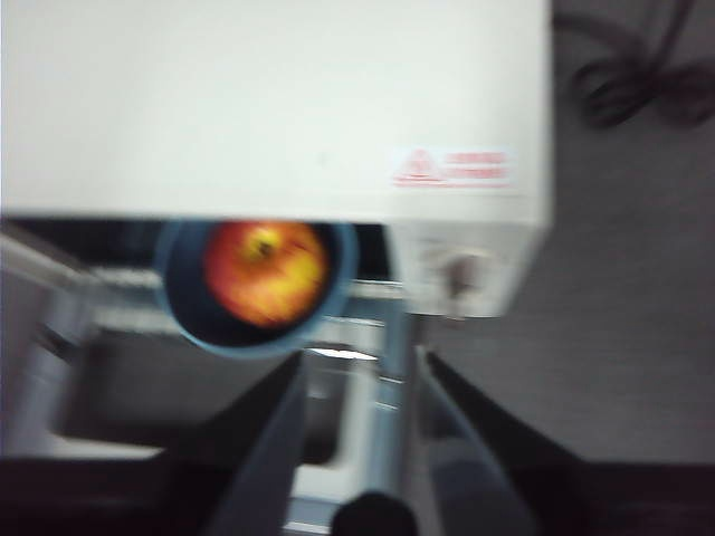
Operator: does the gripper's pointing line pass within 0.03 m of the apple @ (266, 271)
Return a boolean.
Robot: False
Operator: State the distance between the gripper fingertips and the bowl @ (177, 293).
Robot: 0.204 m.
Operator: If the hand keeps moving straight where it points, how far until the fingertips are level with the apple @ (266, 271)?
Robot: 0.153 m.
